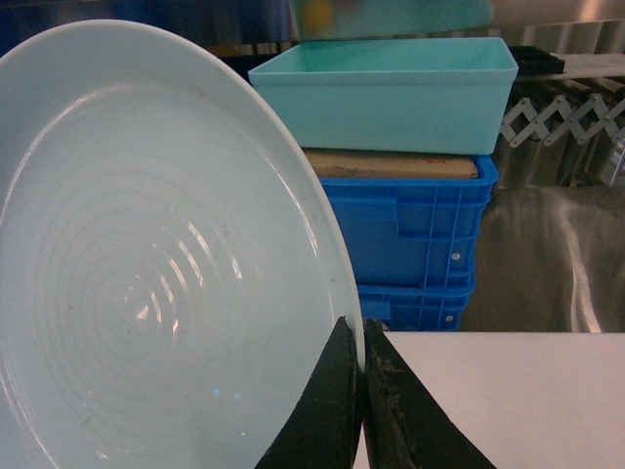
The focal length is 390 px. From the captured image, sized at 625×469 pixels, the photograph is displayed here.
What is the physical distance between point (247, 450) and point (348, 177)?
15.36 inches

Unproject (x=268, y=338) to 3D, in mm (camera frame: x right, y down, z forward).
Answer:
(-14, 27, 112)

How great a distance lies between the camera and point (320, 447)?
61mm

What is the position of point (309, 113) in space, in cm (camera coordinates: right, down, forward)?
(-1.0, -16.9, 50.3)

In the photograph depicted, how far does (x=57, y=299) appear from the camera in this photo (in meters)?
0.142

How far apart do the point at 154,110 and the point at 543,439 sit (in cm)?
46.4

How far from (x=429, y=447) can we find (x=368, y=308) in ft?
1.554

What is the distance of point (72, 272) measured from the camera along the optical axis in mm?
139

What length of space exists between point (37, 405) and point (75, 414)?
0.057 feet

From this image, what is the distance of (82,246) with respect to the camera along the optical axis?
136 millimetres

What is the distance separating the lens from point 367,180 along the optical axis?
44.3 cm

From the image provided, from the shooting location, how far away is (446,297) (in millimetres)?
515

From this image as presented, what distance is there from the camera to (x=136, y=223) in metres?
0.127

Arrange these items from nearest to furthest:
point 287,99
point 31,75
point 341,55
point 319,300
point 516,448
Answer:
1. point 319,300
2. point 31,75
3. point 516,448
4. point 287,99
5. point 341,55

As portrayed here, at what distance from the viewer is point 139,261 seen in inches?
5.00

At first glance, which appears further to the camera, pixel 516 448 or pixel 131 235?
pixel 516 448
